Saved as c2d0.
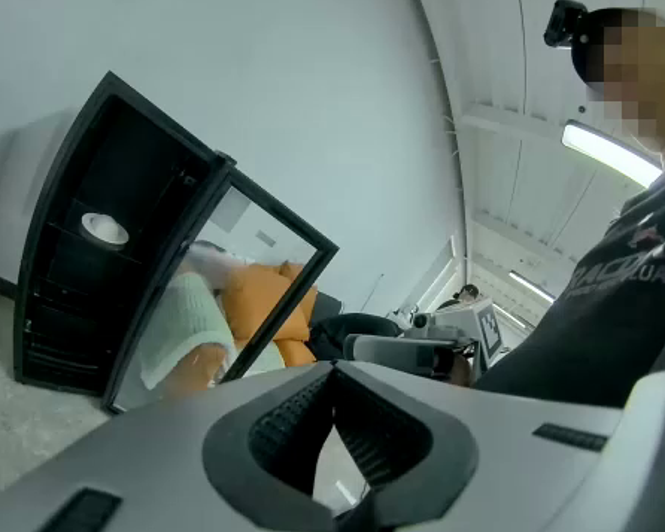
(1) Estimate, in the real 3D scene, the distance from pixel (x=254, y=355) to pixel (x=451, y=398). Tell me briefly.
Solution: 67.8 cm
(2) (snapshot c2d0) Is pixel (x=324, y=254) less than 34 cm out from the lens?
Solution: No.
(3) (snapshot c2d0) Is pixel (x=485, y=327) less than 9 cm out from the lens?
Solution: No.
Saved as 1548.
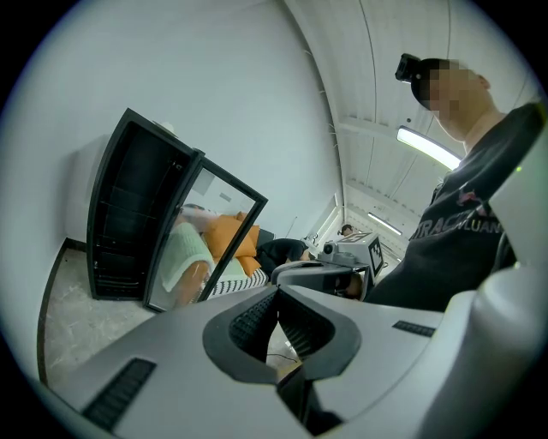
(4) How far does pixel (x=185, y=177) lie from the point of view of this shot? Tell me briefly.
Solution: Estimated at 43.0 cm.
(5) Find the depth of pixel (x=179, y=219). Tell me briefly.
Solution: Roughly 50.3 cm from the viewpoint.
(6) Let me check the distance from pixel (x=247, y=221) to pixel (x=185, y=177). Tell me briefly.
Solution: About 33.8 cm, straight-line.
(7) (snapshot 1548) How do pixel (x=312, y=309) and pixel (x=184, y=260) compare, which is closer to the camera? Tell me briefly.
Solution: pixel (x=312, y=309)
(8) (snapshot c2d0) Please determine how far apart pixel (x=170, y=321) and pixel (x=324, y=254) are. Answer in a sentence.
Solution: It comes to 53.2 cm.
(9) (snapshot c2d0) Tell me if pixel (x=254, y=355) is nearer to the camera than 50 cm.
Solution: No.
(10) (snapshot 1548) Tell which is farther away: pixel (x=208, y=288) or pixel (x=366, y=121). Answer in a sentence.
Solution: The more distant is pixel (x=366, y=121).
